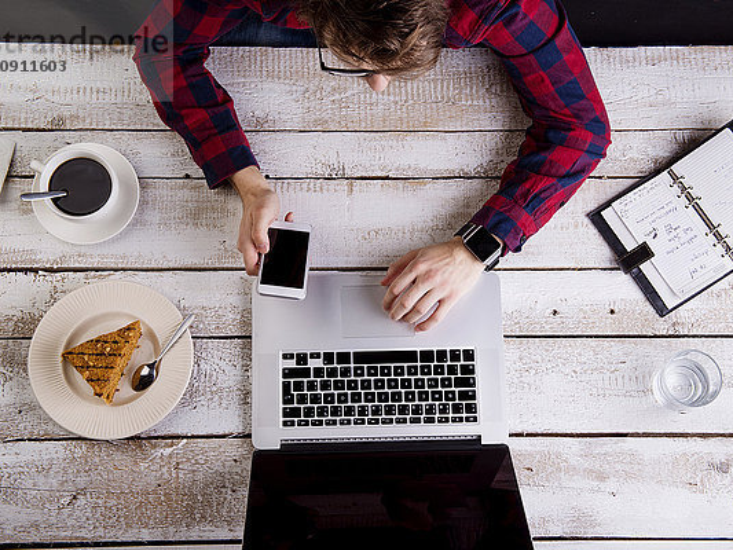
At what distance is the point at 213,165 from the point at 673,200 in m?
0.79

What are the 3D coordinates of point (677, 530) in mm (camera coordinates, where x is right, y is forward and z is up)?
(504, 955, -413)

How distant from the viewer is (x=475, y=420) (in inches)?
37.1

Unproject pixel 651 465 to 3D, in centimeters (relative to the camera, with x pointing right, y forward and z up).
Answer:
(47, 97, -31)

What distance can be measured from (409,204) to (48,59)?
0.68m

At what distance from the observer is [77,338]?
957mm

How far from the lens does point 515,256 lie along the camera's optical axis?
1.02 m

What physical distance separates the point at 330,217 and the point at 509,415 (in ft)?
1.48

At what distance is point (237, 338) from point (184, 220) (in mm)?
223

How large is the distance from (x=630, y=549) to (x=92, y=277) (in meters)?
0.99

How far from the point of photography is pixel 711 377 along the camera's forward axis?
966 millimetres

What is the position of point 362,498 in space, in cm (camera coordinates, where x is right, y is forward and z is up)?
(-1, 85, -32)

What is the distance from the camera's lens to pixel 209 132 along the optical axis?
3.25 ft

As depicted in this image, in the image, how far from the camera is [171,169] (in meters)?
1.04

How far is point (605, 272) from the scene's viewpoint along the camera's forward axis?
1.02 meters

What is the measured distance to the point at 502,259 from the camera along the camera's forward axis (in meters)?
1.02

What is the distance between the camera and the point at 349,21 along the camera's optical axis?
71cm

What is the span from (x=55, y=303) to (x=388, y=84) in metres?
0.66
